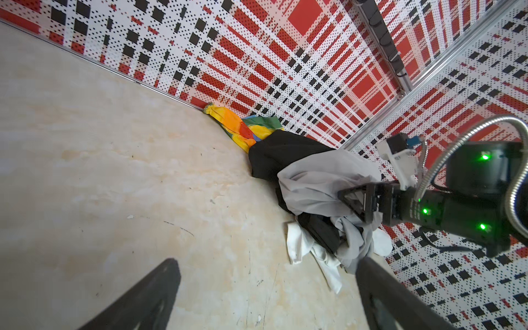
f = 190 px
How close are the fingertips to the cloth at (301, 244), distance-wise? (Unit: inches)
13.8
In which direction and by how much should the end effector translate sideways to align with the grey garment at (312, 179)? (Unit: inches)
4.0 right
What's the straight-line gap from fingertip to the black garment at (285, 147)? (Unit: inches)
15.7
how far ahead along the gripper direction is the grey garment at (312, 179)
(Unit: inches)
11.2
